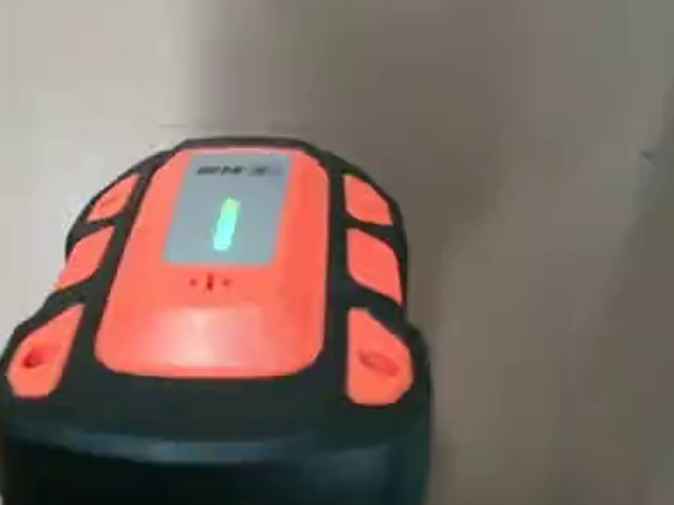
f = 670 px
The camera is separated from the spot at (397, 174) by 27.9 cm.
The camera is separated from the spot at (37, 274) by 27.9 cm.
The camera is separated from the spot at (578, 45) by 27.2 cm.
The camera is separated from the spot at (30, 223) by 27.4 cm.
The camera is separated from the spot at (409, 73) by 26.9 cm.
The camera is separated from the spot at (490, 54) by 27.0 cm.
